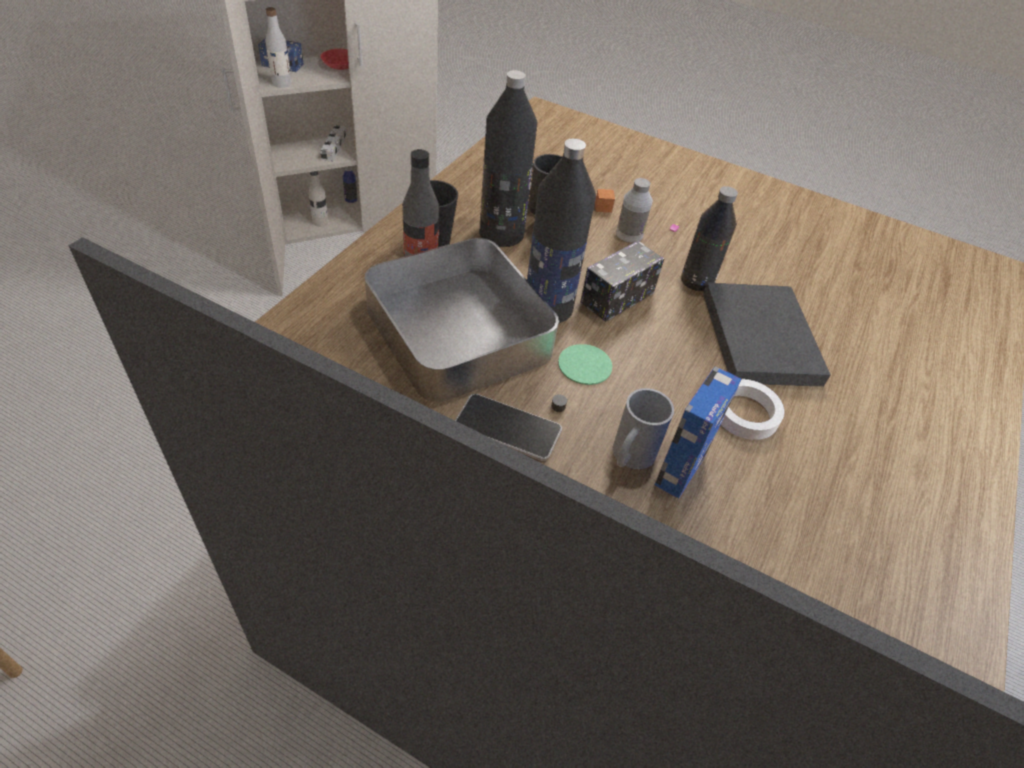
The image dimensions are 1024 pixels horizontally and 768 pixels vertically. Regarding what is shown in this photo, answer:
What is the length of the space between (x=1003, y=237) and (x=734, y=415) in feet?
9.488

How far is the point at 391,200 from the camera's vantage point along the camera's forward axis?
109.11 inches

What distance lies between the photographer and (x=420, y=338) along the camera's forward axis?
1.175 metres

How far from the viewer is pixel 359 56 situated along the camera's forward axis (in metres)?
2.297

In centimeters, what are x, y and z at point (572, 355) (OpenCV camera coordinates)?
(9.9, -4.7, 117.8)

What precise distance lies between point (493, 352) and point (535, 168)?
484 millimetres

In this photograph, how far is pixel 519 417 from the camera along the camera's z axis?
3.523ft

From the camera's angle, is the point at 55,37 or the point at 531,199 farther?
the point at 55,37

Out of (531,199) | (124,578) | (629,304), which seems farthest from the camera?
(124,578)

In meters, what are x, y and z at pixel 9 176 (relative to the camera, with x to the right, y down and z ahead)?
(-2.010, -0.830, 2.876)

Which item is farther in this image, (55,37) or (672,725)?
(55,37)

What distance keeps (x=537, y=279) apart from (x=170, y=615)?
1274 millimetres

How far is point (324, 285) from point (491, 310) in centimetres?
29.4

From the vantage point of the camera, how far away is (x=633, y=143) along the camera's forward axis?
167.1 cm

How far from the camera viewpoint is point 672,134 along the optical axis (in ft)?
11.734

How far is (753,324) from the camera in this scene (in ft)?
4.033

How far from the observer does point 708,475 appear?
104.2cm
